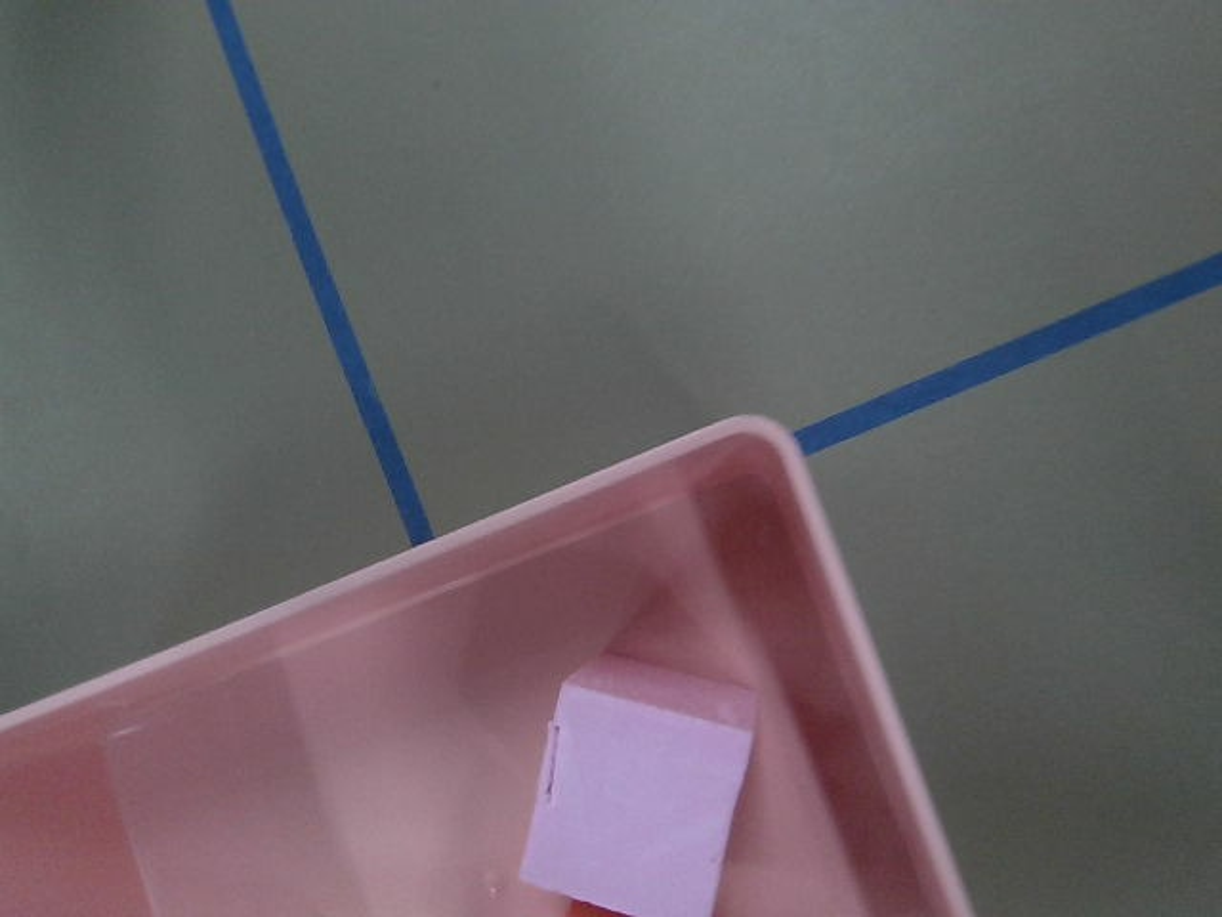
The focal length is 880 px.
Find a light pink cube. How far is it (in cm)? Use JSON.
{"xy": [646, 755], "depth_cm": 25.0}
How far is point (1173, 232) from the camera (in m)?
0.297
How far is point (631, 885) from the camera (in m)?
0.250
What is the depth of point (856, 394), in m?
0.315
